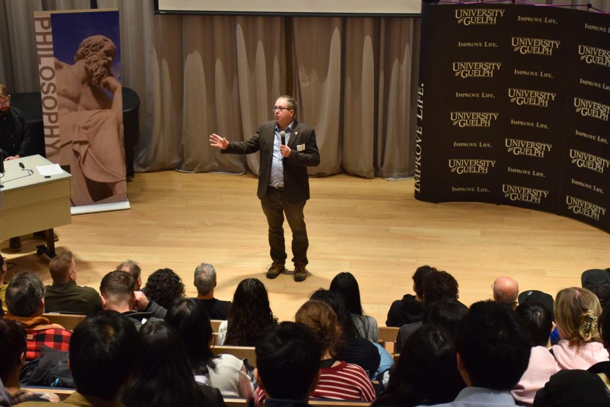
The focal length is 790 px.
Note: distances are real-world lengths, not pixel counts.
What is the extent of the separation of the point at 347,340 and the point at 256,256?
9.90 feet

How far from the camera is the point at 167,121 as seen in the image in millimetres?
9159

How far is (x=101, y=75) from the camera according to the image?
7164mm

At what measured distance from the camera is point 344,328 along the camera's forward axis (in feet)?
13.7

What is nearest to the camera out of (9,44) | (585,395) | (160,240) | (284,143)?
(585,395)

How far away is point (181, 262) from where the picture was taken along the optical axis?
6.65m

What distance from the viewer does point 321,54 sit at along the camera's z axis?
8.79 metres

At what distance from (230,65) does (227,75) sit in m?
0.12

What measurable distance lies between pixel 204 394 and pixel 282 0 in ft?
20.4

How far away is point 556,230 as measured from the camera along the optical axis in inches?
289

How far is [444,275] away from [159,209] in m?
4.06

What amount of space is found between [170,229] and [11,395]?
4.67m

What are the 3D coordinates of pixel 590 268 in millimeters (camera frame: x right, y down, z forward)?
(2355, 535, 6597)

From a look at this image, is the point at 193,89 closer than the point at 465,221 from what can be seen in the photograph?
No

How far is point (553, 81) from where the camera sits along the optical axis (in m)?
7.49

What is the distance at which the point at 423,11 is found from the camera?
7.76m

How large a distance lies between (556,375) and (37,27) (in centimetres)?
562

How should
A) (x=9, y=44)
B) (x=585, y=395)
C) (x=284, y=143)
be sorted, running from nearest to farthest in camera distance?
(x=585, y=395) < (x=284, y=143) < (x=9, y=44)

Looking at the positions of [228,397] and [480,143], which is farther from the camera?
[480,143]

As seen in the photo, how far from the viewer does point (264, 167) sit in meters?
6.11

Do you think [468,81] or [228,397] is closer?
[228,397]

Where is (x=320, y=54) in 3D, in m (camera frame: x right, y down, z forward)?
(0.18, -1.65, 8.79)

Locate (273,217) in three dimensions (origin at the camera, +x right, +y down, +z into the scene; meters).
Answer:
(-0.25, 0.11, 6.30)
